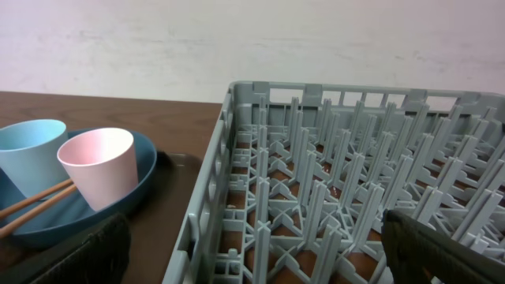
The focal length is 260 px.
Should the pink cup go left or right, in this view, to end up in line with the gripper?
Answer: right
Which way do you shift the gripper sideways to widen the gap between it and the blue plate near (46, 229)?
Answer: right
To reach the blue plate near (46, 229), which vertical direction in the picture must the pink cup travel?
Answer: down
